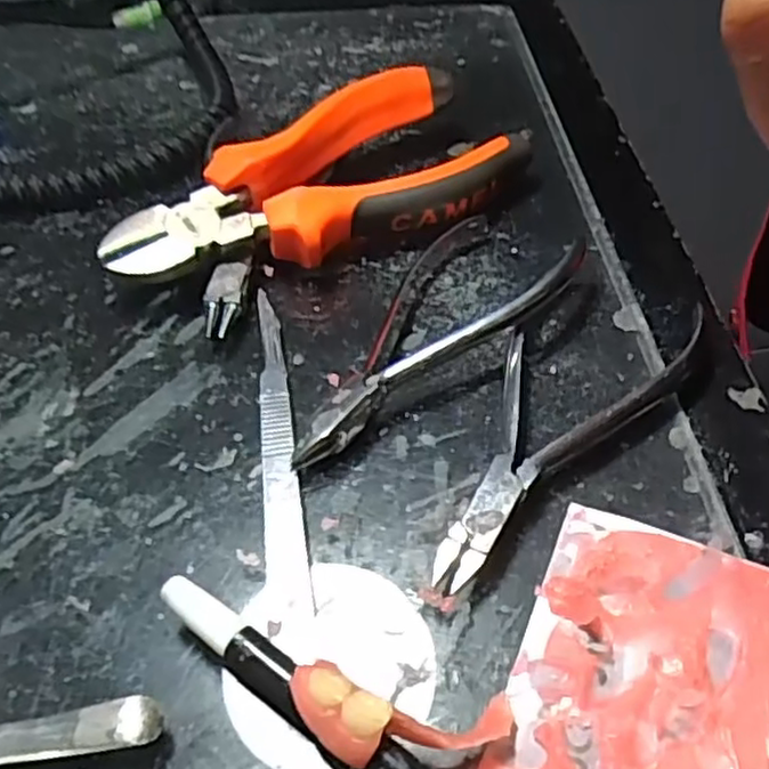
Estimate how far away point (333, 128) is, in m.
0.260
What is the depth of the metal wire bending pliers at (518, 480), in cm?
23.2
